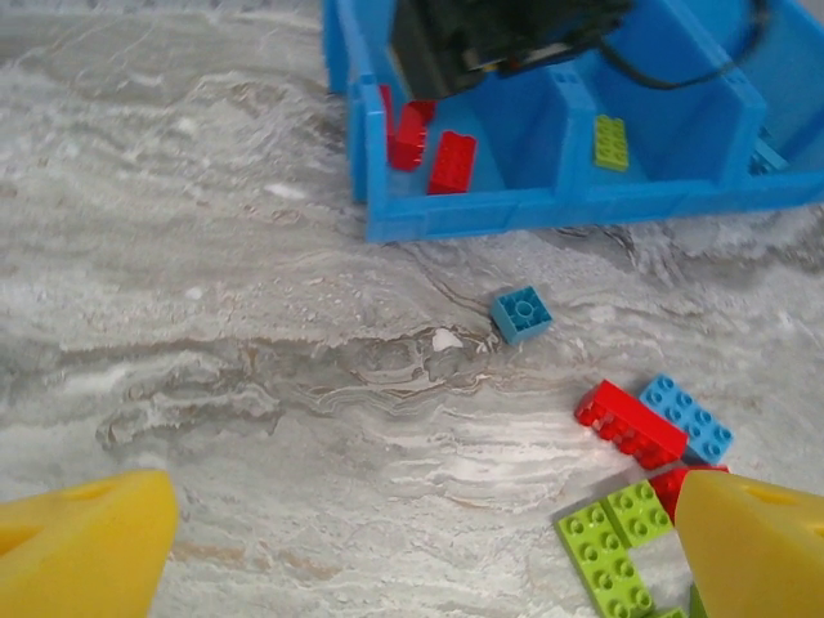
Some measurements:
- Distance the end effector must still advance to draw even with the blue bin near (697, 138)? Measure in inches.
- ~15.1 in.
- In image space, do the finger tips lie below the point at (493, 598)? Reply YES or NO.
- NO.
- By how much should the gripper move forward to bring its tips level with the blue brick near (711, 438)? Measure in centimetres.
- ~20.2 cm.
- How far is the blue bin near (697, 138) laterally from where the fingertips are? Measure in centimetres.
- Right 23.3 cm.
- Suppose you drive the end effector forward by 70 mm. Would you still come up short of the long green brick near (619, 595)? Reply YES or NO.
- YES.
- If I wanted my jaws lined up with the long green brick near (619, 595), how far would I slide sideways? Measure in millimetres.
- Right 113 mm.
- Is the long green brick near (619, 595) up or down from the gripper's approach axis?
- Down.
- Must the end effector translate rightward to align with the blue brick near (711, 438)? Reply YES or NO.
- YES.
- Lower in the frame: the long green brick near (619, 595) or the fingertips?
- The long green brick near (619, 595).
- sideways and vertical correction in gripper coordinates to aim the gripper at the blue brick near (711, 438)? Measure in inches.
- Right 7.7 in, down 6.0 in.
